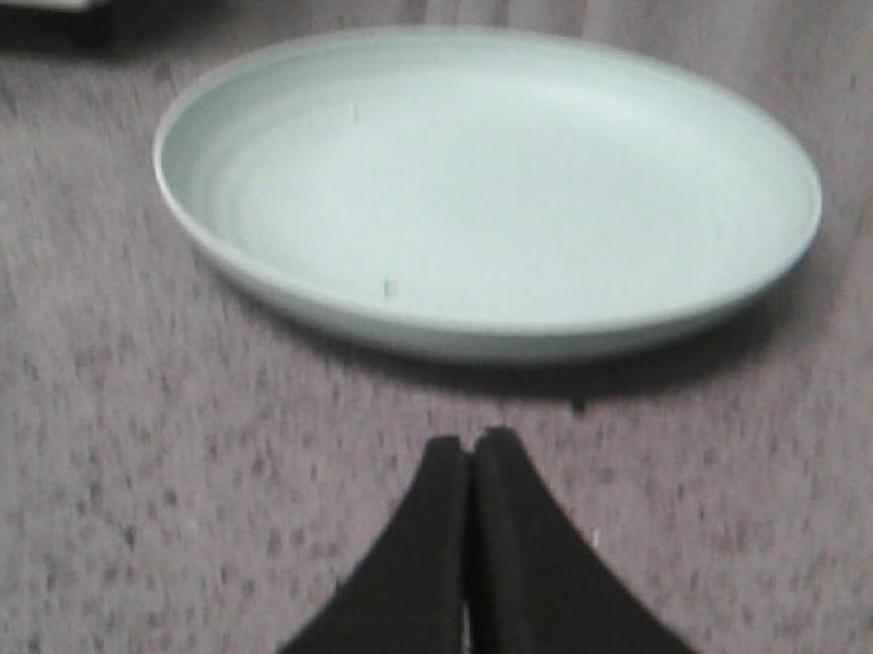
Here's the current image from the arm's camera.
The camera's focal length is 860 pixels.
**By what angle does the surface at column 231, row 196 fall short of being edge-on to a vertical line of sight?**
68 degrees.

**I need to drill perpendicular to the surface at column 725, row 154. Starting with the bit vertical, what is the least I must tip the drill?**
46 degrees.

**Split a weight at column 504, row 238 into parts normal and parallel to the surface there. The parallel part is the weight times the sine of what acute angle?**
1 degree.

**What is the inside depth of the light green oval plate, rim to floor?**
2.3 cm.

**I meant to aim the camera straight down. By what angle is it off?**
52 degrees.

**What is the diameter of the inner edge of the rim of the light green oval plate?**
19.2 cm.

